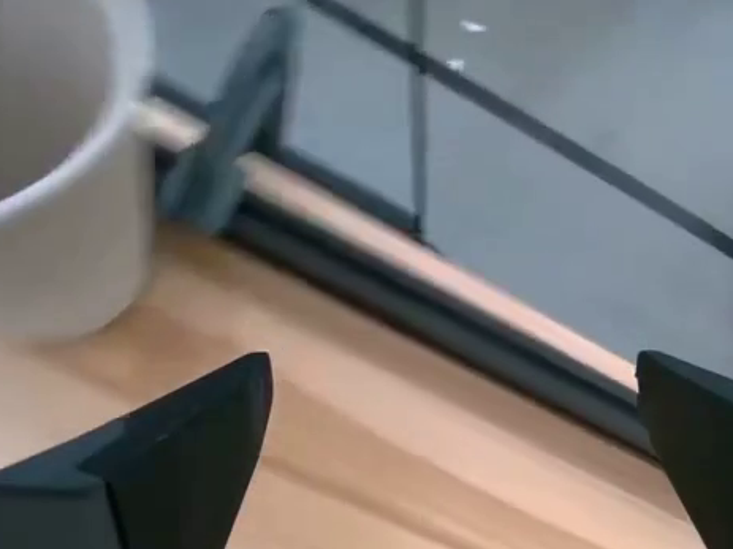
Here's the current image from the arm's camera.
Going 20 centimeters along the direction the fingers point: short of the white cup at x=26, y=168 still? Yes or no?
no
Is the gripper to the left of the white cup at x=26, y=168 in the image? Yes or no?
no
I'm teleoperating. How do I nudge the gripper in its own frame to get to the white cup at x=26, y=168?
left 15.2 centimeters, then up 3.4 centimeters, then forward 9.2 centimeters
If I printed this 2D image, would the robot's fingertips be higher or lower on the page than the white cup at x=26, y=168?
lower
